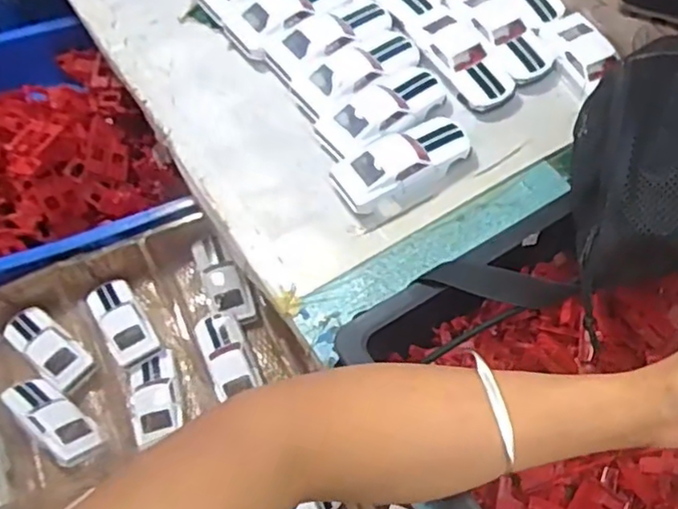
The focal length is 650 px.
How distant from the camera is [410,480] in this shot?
1.145 feet

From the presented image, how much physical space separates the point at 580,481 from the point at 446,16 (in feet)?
1.573

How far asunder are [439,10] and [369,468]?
0.529m

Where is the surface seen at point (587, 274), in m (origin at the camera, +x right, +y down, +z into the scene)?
(0.173, 0.013, 0.430)

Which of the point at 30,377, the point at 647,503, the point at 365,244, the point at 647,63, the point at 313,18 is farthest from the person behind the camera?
the point at 30,377

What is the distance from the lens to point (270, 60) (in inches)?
27.67

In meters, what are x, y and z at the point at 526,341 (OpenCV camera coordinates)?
(0.146, 0.067, 0.483)

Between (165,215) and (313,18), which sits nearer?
(313,18)

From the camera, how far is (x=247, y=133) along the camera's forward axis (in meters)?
0.672

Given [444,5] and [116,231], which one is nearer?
[444,5]

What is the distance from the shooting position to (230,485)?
0.302 m

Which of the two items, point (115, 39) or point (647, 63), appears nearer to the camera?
point (647, 63)

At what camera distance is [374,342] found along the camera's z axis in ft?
1.471

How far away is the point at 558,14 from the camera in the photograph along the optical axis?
0.696 meters

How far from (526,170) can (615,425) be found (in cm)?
31.5

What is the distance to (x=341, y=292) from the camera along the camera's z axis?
0.570m

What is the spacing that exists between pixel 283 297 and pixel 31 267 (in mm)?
438

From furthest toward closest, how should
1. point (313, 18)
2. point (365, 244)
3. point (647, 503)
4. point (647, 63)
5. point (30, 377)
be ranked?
1. point (30, 377)
2. point (313, 18)
3. point (365, 244)
4. point (647, 63)
5. point (647, 503)

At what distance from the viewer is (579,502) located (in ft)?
1.382

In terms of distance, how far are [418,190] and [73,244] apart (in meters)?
0.462

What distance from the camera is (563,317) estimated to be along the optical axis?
482 millimetres

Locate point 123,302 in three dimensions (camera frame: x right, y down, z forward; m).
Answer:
(-0.255, 0.066, 0.851)

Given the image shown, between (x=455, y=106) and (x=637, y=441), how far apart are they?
1.317 ft
